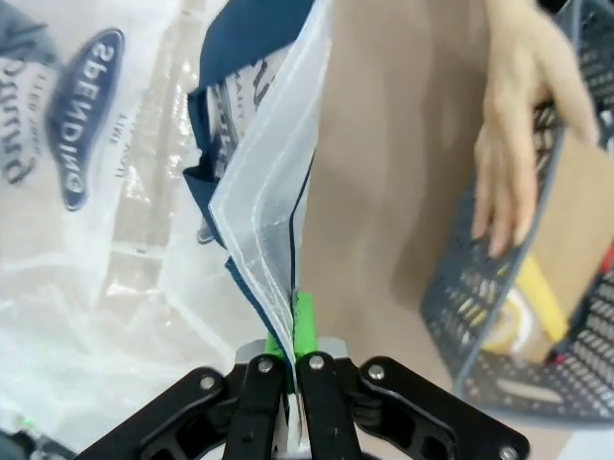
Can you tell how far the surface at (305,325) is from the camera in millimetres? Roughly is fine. ~124 mm
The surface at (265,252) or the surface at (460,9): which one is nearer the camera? the surface at (265,252)
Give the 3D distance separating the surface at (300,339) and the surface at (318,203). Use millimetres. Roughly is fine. ~236 mm
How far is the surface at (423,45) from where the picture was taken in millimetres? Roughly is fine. ~328 mm
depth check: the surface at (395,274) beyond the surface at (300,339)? yes
